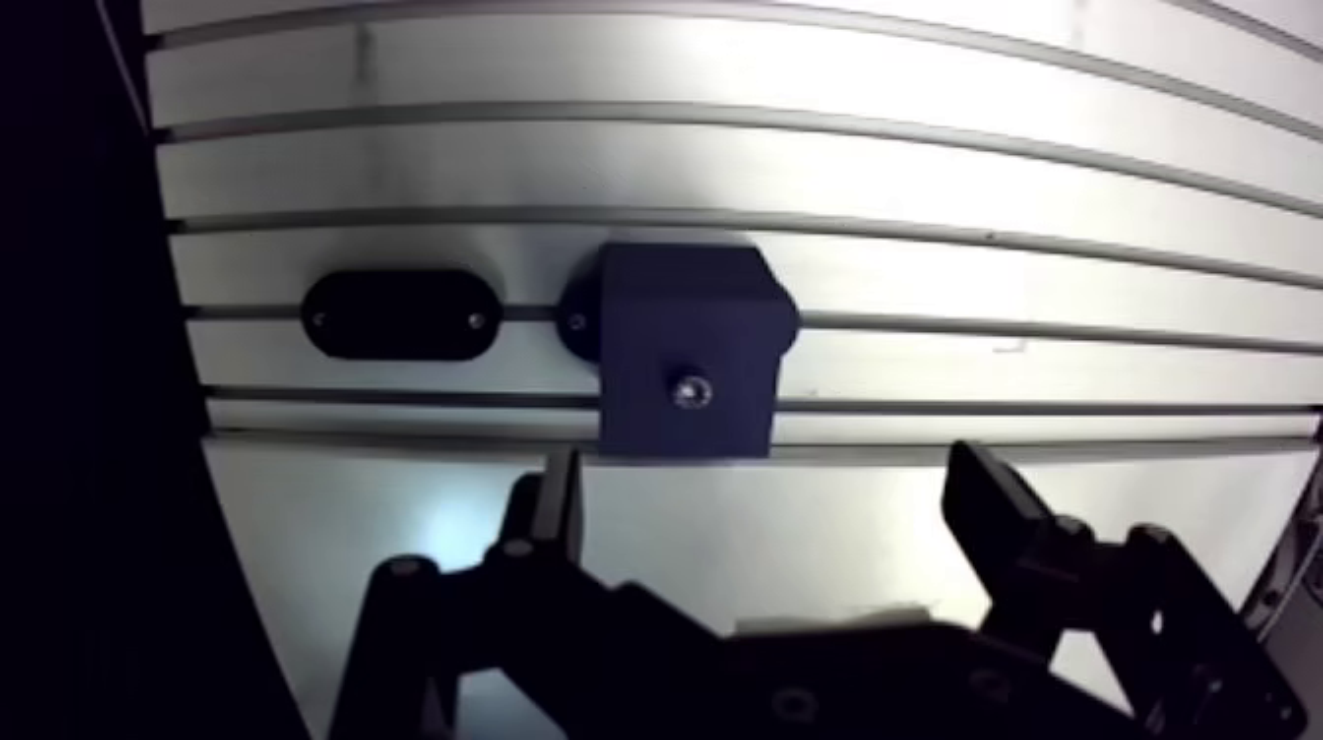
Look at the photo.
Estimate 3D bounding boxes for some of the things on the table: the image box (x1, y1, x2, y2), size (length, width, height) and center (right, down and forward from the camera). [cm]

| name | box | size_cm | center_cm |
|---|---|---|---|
| black oval plate | [301, 270, 504, 362] | [10.3, 4.1, 1.9] | [-13.0, -2.7, 35.3] |

